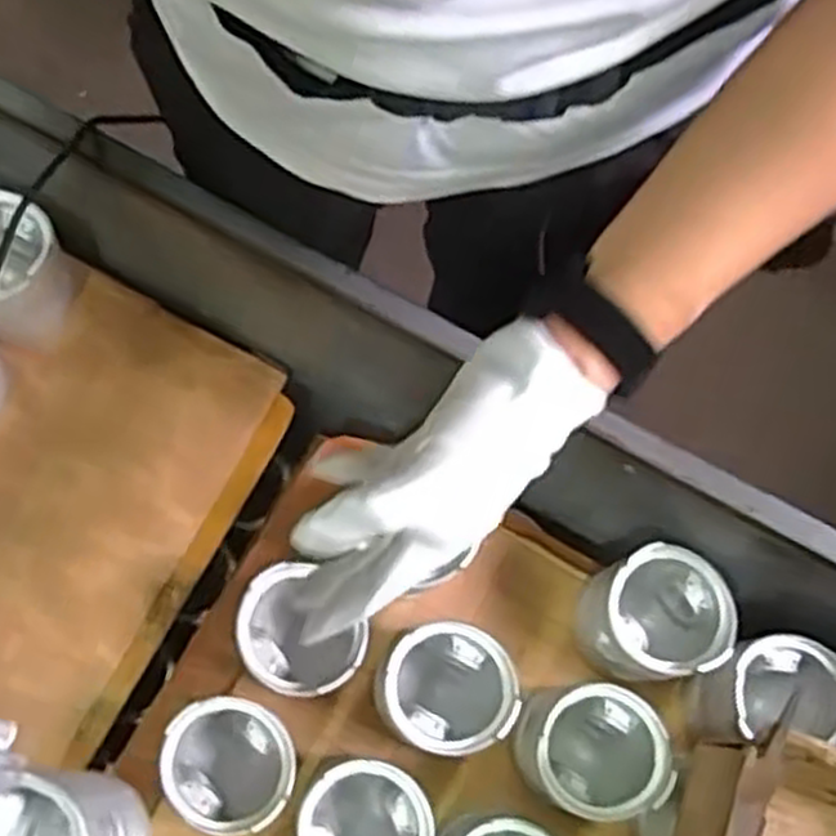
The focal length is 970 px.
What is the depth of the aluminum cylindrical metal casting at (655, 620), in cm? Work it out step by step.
Edges: (574, 622), (738, 621)
Real size ~ 11.5 cm
Apparent size = sqrt((738 - 574)**2 + (622 - 621)**2) = 164 px
Depth = focal length * real size / apparent size = 970 * 11.5 / 164 = 68.0 cm
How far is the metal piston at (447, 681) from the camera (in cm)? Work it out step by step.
Edges: (374, 693), (520, 693)
Real size ~ 10.1 cm
Apparent size = 520 - 374 = 146 px
Depth = focal length * real size / apparent size = 970 * 10.1 / 146 = 67.1 cm
